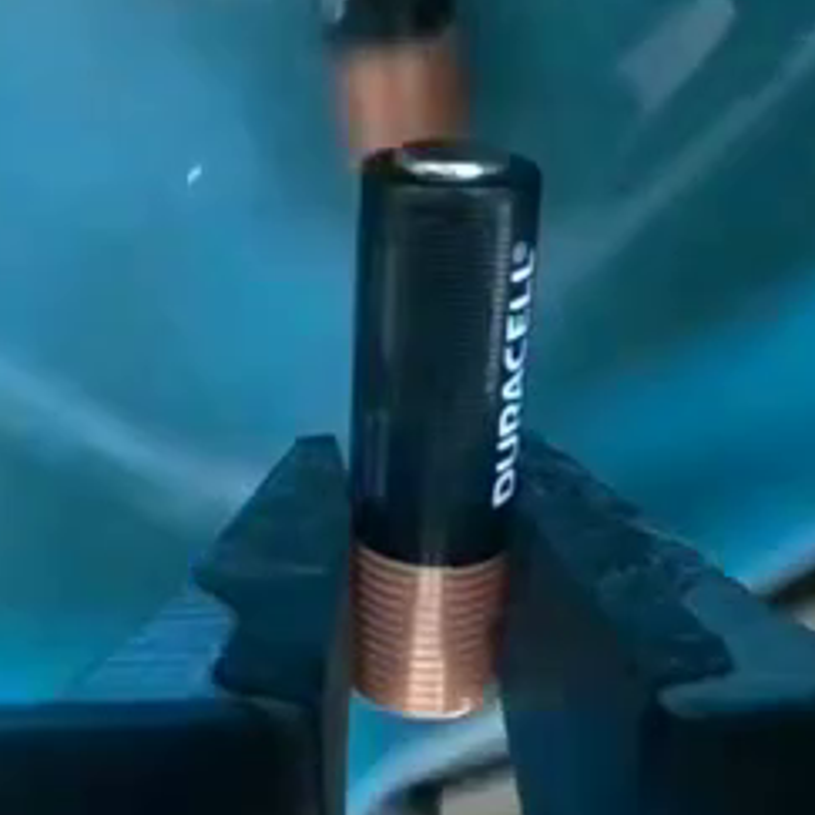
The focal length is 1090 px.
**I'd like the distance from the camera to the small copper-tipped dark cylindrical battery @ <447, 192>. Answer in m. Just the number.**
0.081

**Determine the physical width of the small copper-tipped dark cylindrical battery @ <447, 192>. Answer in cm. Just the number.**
1.3

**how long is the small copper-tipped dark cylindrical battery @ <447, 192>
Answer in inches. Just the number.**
1.9

